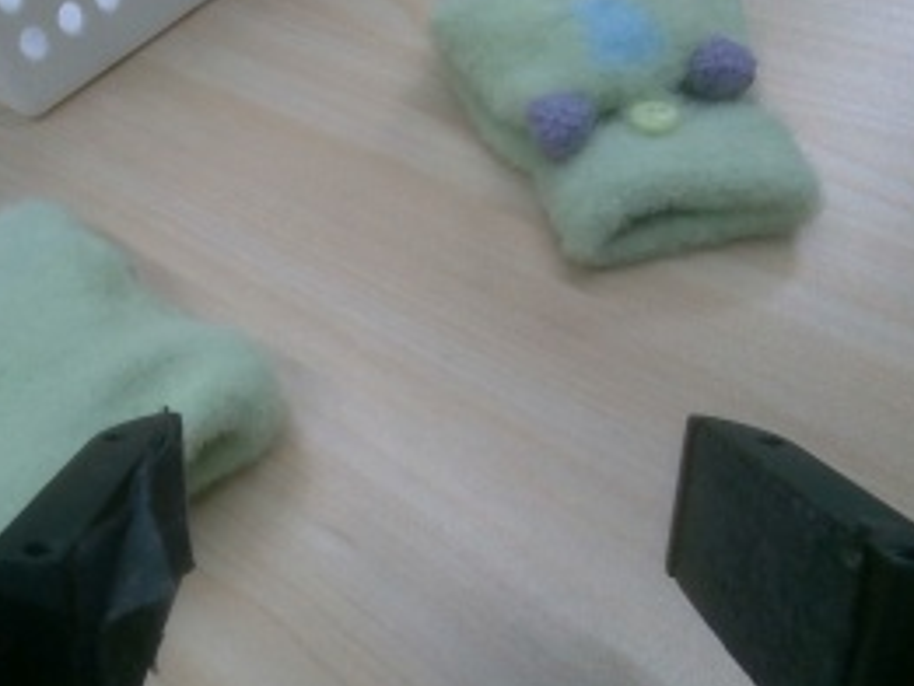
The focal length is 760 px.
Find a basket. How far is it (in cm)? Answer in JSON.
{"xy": [22, 43], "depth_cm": 23.2}
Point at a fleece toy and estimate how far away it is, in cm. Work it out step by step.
Location: (600, 75)
Edge pixels: (483, 137), (751, 85)
Size in pixels = √((751 - 483)² + (137 - 85)²) = 273 px
Physical size ≈ 6.5 cm
Distance from the camera = focal length × physical size / size in pixels = 760 × 6.5 / 273 = 18.1 cm
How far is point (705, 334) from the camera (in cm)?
16.3
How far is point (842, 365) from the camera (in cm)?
15.3
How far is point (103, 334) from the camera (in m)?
0.167
